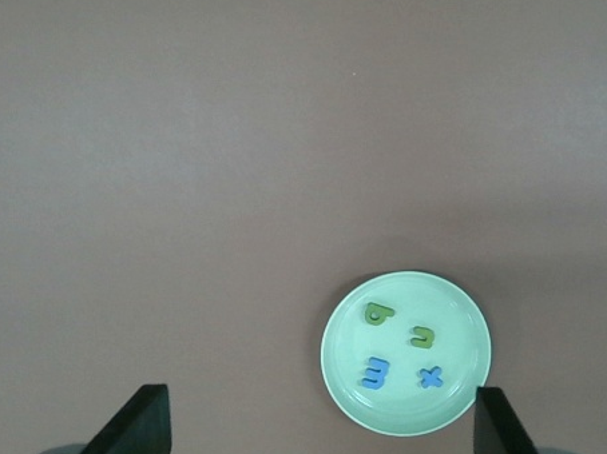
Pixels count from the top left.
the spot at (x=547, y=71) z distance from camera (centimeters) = 58.2
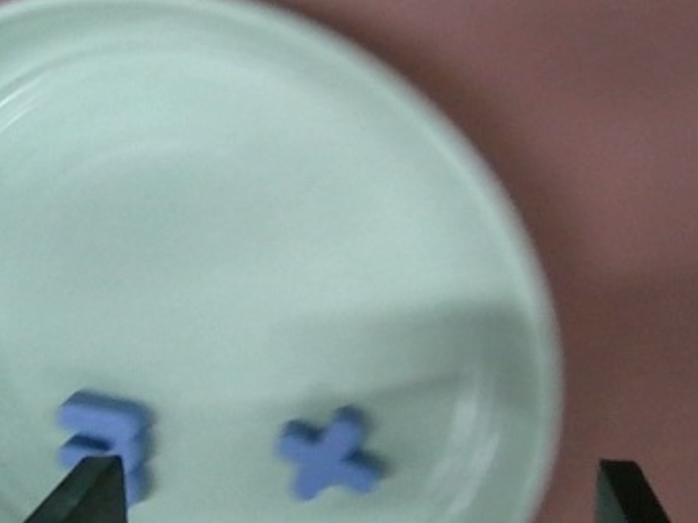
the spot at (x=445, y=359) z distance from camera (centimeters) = 21.7
